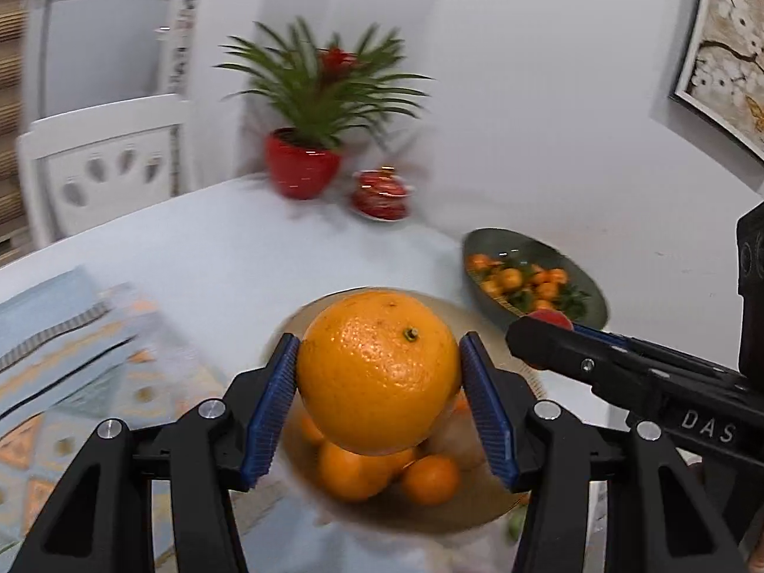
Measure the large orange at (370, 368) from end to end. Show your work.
Real span ≈ 4.7 cm
Opposite edges: (308, 327), (439, 414)
Span in the image = √((439 − 308)² + (414 − 327)²) = 157 px
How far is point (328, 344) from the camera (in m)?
0.100
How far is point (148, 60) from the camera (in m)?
0.831
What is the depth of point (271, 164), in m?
0.651
